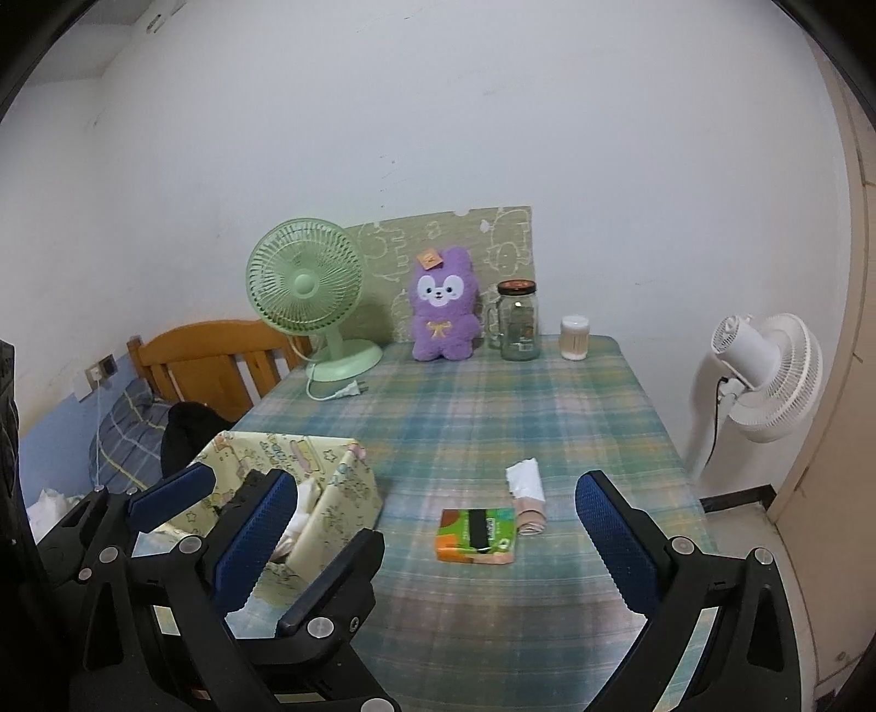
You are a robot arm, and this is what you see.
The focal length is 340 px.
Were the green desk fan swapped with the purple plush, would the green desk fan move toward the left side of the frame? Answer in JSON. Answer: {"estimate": "no"}
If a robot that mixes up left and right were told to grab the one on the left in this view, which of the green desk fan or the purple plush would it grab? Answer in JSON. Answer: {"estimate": "the purple plush"}
